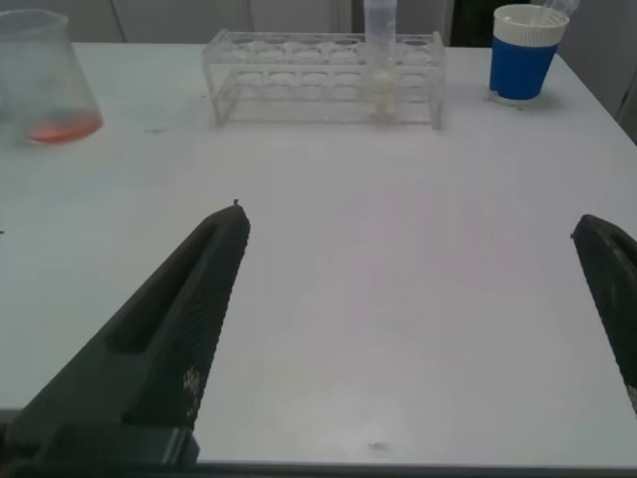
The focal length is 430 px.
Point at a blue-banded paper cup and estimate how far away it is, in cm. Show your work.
Location: (530, 25)
Opposite edges: (493, 53), (552, 57)
Apparent size = √((552 − 493)² + (57 − 53)²) = 59 px
Actual size ≈ 6.2 cm
Distance = focal length × actual size / apparent size = 430 × 6.2 / 59 = 45.2 cm
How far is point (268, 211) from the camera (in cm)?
35.0
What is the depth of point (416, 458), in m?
0.211
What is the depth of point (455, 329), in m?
0.268
